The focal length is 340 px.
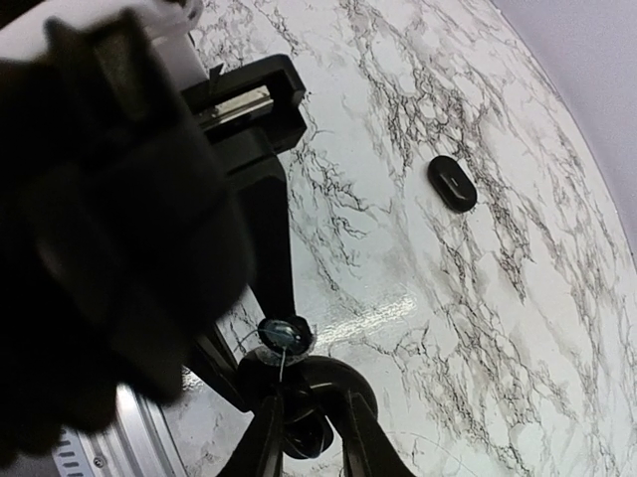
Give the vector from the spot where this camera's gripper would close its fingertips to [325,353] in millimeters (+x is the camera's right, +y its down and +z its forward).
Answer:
(12, 49, 189)

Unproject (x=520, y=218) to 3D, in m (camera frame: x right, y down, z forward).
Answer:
(0.257, -0.022, 0.367)

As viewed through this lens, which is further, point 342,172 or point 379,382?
point 342,172

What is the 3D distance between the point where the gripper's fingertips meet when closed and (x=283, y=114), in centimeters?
9.2

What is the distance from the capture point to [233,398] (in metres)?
0.108

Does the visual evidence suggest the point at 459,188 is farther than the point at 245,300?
Yes

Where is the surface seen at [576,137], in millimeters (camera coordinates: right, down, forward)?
(460, -170, 451)

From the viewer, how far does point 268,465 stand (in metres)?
0.066

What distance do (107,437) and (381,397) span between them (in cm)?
24.7

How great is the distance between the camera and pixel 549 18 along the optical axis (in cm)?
44.5

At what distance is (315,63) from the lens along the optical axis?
1.225 feet

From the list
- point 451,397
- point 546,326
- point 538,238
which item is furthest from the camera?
point 538,238

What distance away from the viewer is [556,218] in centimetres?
38.3

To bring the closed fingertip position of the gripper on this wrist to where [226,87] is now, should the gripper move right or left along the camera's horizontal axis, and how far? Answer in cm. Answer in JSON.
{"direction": "left", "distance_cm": 2.4}

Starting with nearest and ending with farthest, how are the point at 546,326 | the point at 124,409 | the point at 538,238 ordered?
the point at 124,409 → the point at 546,326 → the point at 538,238

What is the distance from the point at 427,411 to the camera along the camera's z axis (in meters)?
0.282

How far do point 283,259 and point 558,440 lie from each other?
0.448 metres

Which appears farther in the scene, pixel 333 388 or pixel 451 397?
pixel 451 397

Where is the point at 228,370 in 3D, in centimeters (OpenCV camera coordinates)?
(-2.8, 4.5, 10.8)

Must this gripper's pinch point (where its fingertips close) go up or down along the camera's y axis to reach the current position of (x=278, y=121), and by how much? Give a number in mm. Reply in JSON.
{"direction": "up", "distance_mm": 89}

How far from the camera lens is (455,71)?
421 mm

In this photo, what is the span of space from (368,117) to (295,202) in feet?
0.444

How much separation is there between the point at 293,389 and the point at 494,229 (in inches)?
13.39

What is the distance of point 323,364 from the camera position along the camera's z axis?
10.2 cm

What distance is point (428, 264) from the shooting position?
12.78 inches

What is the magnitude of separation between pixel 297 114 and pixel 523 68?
0.581 meters

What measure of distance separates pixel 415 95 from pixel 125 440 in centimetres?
48.0
